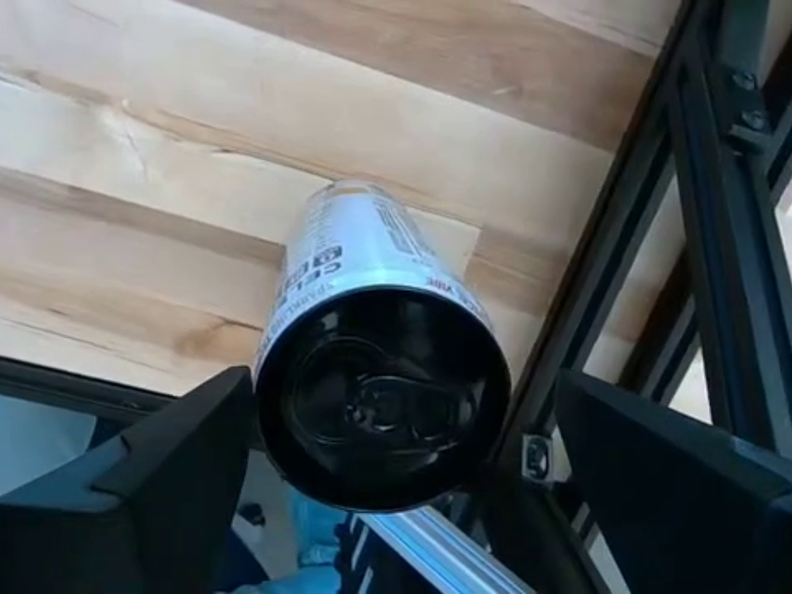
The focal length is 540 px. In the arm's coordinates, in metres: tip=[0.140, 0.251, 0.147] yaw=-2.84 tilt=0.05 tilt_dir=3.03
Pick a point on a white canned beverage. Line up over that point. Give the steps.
White canned beverage: at (375, 281)
Where the gripper would land: (417, 375)
Gap right in the picture ≈ -0.010 m
Gap up in the picture ≈ 0.020 m
Picture right, in the arm's axes = (cos(yaw), sin(yaw)) = (cos(-2.84), sin(-2.84)) = (-0.955, -0.297)
Picture up, in the arm's axes = (-sin(yaw), cos(yaw)) = (0.297, -0.955)
Move = gap right · picture right + gap up · picture up = -0.010 · (-0.955, -0.297) + 0.020 · (0.297, -0.955) = (0.015, -0.016) m
New position = tip + move = (0.140, 0.251) + (0.015, -0.016) = (0.155, 0.235) m
Length of the move = √(0.015² + (-0.016)²) = 0.022 m
Already lined up (within 0.02 m)? 0.022 ≥ 0.02, so no
